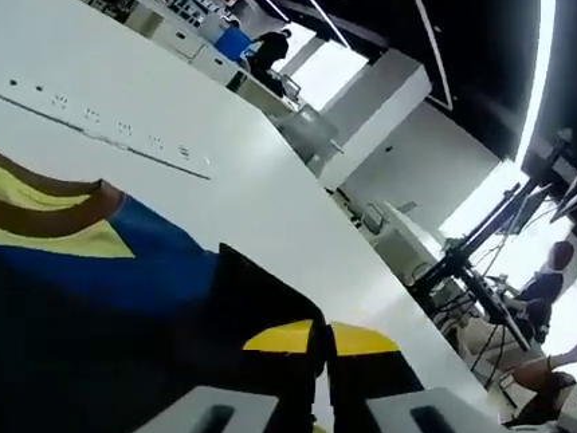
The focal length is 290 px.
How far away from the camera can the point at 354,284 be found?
1.326 feet

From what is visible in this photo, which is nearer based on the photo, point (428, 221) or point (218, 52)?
point (218, 52)

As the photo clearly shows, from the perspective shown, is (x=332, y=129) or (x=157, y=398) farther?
(x=332, y=129)

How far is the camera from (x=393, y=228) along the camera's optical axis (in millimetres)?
2175

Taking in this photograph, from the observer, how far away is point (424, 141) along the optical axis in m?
4.47

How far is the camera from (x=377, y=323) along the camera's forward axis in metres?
0.35

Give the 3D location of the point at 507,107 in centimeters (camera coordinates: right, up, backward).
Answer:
(293.7, 146.1, -275.9)

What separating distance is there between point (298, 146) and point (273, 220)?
2.38 meters

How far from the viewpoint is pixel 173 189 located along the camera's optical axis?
0.863 ft

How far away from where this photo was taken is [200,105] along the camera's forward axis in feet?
1.72

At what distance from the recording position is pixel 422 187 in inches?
172.99

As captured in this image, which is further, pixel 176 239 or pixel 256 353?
pixel 176 239

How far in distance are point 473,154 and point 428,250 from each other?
3.30 meters

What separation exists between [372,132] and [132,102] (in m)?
4.25

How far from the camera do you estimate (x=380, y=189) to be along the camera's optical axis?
476.0cm

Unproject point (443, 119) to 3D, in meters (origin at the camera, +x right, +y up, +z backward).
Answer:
(2.770, 1.740, -4.336)

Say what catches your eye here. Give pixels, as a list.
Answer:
- garment (36, 291)

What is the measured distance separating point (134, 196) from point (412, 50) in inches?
183.24
